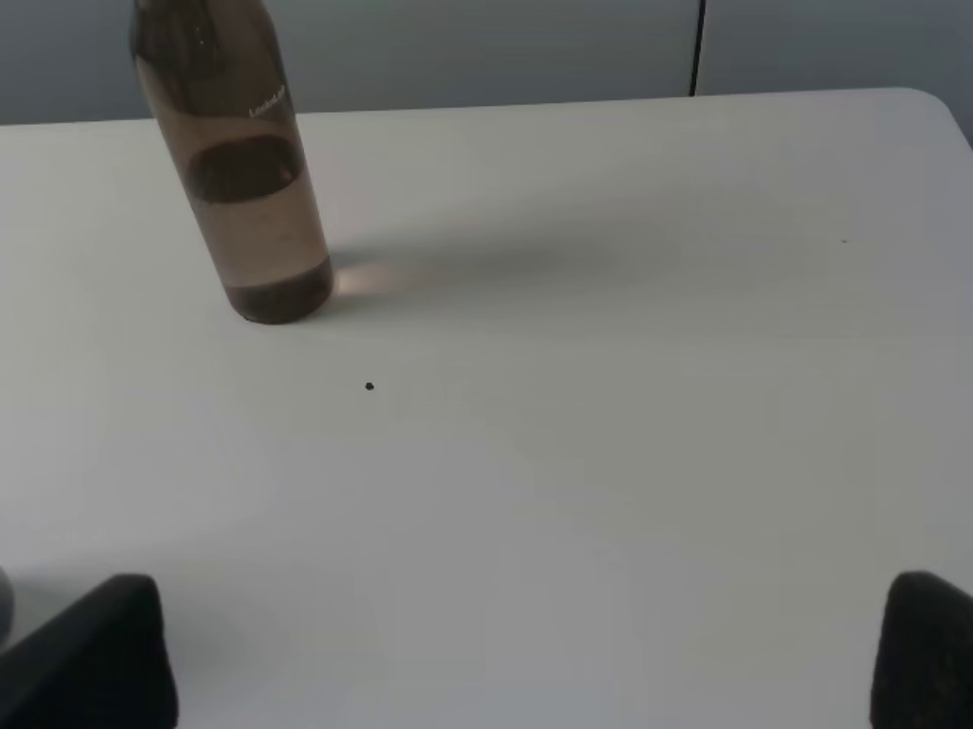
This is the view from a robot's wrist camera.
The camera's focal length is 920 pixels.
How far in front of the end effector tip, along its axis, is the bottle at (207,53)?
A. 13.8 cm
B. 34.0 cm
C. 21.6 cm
B. 34.0 cm
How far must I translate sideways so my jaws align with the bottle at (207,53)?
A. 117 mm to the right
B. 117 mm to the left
B. 117 mm to the left
